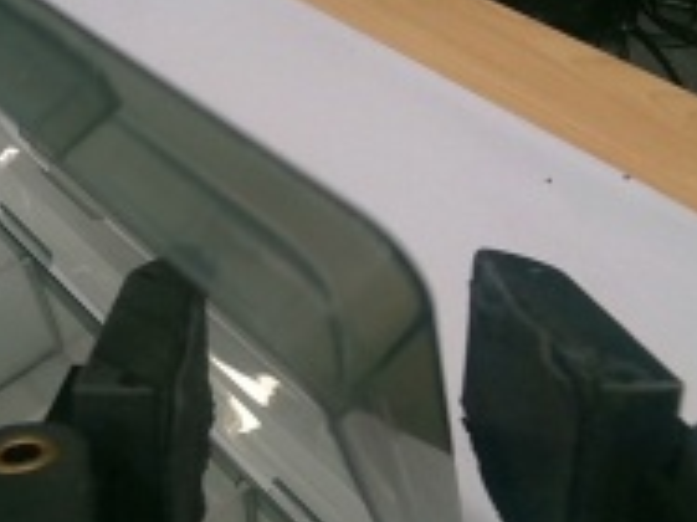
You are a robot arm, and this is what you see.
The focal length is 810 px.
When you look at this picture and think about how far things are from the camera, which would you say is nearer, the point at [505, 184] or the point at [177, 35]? The point at [505, 184]
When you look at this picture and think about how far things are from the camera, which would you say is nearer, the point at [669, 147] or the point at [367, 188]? The point at [367, 188]
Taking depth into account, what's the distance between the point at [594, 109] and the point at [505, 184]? 9.4 cm
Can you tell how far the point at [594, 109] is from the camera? 38.6 cm
